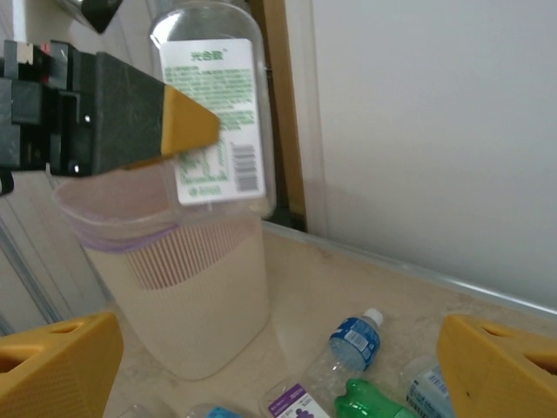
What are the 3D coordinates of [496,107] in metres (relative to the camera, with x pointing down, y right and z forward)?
(-0.156, 0.347, 0.535)

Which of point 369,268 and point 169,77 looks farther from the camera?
point 369,268

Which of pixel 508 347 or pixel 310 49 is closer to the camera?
pixel 508 347

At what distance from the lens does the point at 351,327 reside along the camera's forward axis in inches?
19.43

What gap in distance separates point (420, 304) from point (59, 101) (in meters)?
0.602

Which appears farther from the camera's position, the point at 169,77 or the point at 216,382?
the point at 216,382

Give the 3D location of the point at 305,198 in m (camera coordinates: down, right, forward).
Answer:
(-0.020, 0.076, 0.888)

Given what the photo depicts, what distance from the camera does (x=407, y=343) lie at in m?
0.532

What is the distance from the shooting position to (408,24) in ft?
1.836

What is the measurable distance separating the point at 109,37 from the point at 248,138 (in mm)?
634

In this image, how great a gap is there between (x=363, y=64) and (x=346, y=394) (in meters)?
0.548

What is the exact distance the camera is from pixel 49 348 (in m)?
0.071

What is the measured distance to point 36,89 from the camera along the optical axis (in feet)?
0.515

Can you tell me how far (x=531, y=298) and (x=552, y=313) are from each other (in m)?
0.088

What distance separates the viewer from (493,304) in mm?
577

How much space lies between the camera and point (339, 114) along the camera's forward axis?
0.718 meters

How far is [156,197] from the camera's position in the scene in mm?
597
